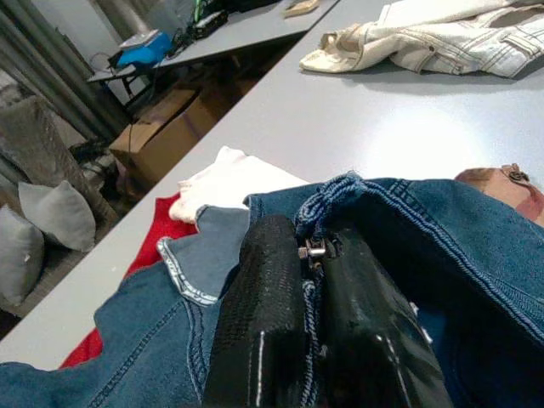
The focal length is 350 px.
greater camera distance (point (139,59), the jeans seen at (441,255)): Point (139,59)
